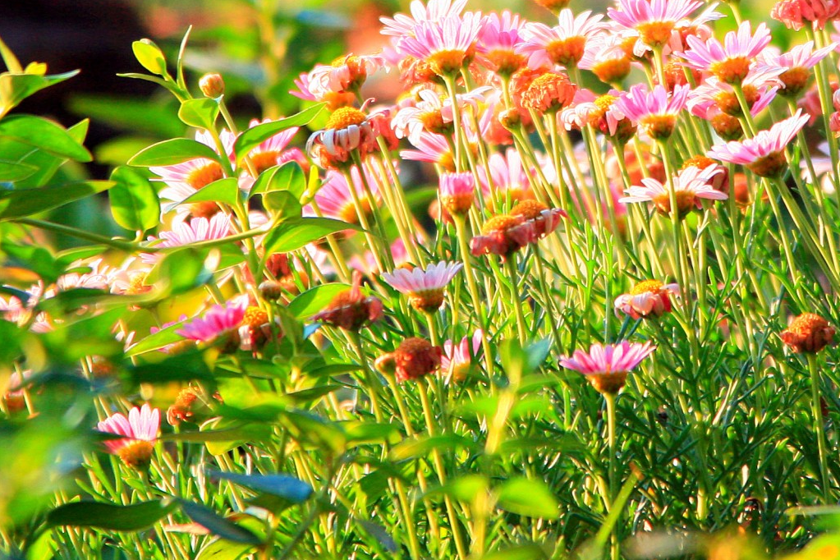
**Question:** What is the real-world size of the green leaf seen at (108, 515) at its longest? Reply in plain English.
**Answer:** Looks like 3.6 cm.

